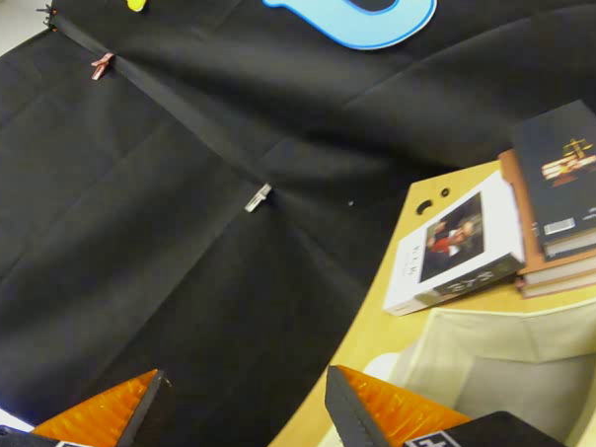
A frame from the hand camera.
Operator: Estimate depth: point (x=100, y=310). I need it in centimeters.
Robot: 64.4 centimeters
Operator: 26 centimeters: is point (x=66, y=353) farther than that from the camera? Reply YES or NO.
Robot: YES
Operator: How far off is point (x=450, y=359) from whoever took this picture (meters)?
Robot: 0.294 meters
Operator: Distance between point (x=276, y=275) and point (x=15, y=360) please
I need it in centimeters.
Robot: 77.4 centimeters
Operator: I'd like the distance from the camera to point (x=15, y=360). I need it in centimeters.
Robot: 48.2 centimeters
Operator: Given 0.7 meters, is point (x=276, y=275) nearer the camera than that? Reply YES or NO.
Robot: NO
